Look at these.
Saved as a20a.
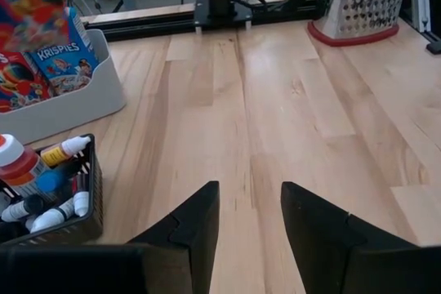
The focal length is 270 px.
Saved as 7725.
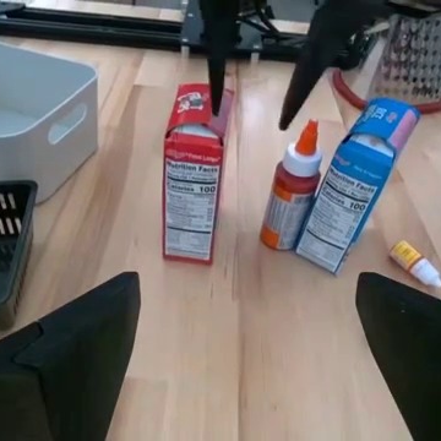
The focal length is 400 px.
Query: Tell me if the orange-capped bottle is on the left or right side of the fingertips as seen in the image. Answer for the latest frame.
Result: right
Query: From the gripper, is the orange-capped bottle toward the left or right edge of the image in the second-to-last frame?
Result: left
